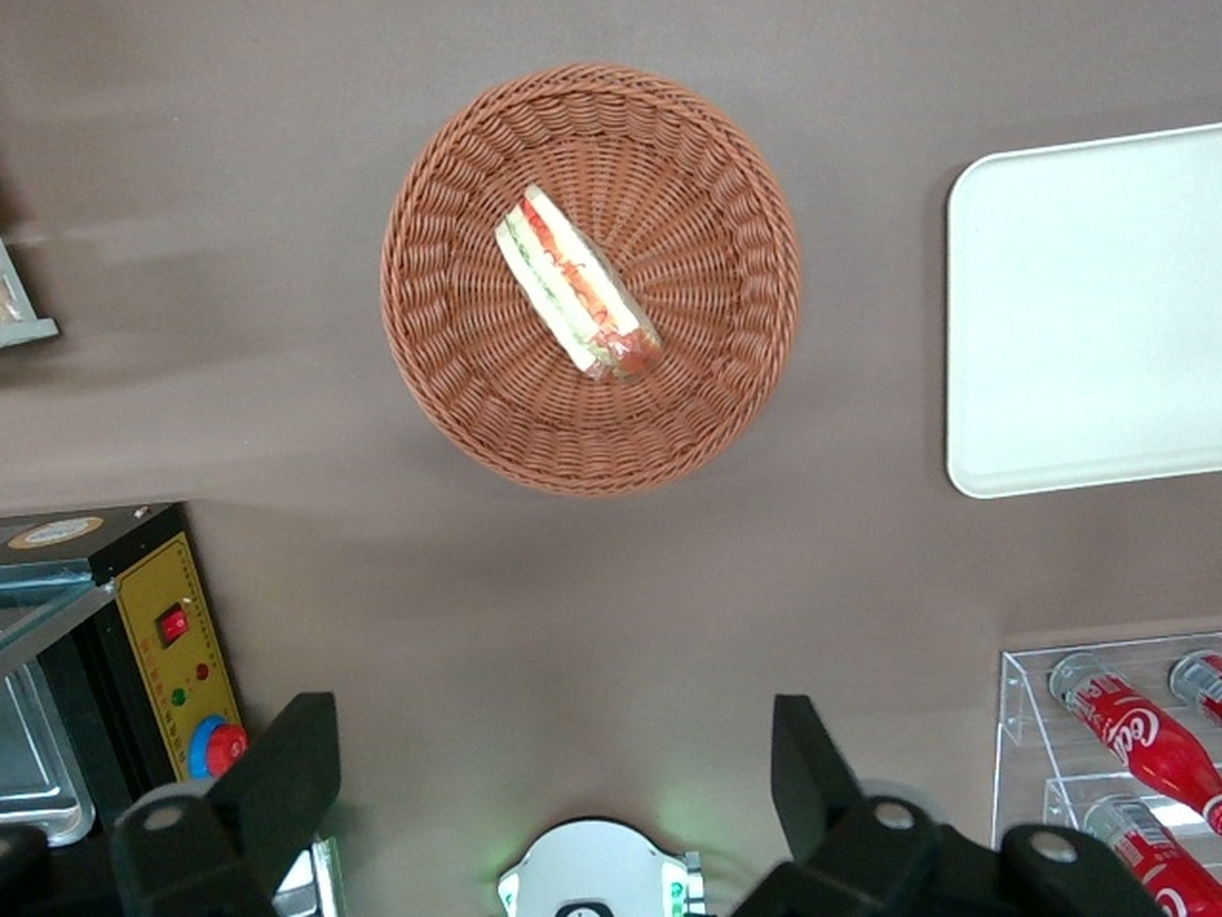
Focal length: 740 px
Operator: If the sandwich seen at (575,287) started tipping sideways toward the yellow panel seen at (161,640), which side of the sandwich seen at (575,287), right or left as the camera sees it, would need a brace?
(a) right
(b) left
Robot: b
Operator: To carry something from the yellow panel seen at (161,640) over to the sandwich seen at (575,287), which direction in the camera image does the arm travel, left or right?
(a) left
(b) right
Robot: b
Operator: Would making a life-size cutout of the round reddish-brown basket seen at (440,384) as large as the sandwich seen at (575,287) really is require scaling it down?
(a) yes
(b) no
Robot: a
